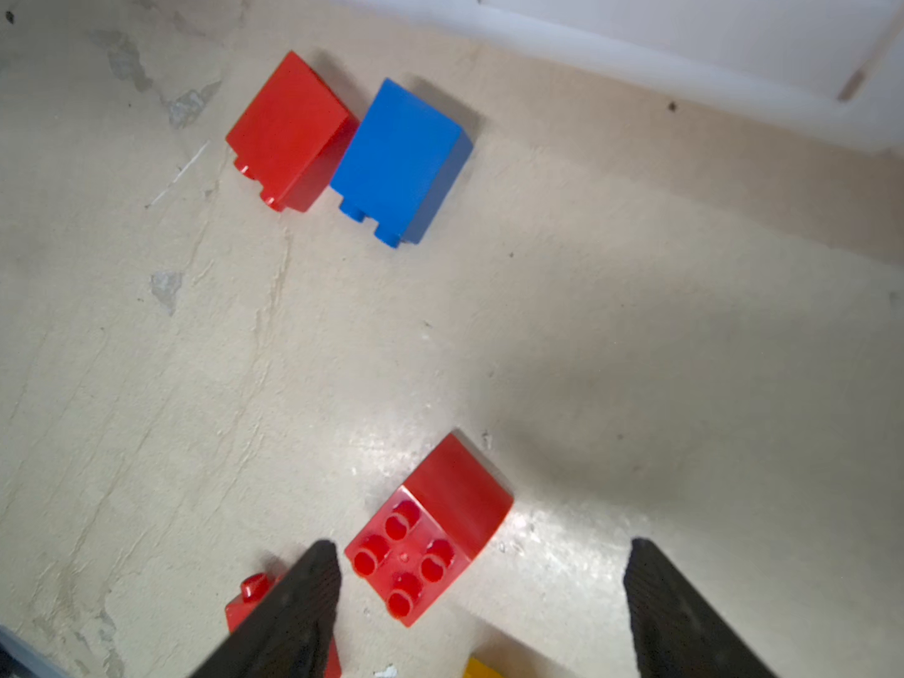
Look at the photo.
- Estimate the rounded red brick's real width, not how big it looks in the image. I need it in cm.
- 3.3 centimetres
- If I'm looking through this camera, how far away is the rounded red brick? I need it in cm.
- 13.8 centimetres
